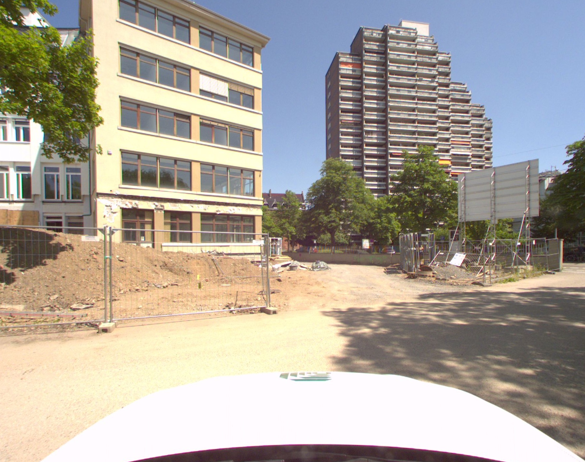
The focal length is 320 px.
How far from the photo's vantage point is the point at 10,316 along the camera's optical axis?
725 cm

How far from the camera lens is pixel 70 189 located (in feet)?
91.7

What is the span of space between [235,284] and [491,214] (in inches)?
705

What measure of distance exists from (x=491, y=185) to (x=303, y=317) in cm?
2012

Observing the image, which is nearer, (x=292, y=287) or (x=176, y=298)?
(x=176, y=298)

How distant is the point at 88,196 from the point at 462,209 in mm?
30279

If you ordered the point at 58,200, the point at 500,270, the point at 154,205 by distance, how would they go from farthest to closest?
the point at 58,200 > the point at 154,205 > the point at 500,270

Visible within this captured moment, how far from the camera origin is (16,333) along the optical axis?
5.92m

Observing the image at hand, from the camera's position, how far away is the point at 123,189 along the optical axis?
930 inches

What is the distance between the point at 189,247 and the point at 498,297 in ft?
72.5

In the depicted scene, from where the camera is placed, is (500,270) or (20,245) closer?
(20,245)

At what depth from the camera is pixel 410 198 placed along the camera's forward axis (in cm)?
2882

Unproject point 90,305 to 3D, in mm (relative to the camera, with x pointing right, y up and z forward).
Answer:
(-5847, -2148, 9240)

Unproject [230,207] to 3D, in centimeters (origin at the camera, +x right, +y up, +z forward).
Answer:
(-543, 204, 2852)

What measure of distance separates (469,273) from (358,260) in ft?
47.3

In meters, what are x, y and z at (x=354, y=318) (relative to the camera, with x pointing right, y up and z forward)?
(1.41, -1.97, 7.02)

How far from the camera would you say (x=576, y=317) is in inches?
265

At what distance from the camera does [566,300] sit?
29.5 feet

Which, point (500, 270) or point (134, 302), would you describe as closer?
point (134, 302)

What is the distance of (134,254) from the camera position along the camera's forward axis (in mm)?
14277

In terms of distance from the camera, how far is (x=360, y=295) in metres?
11.2

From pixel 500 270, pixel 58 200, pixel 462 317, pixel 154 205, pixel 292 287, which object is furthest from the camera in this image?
pixel 58 200

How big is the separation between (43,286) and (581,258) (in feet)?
136
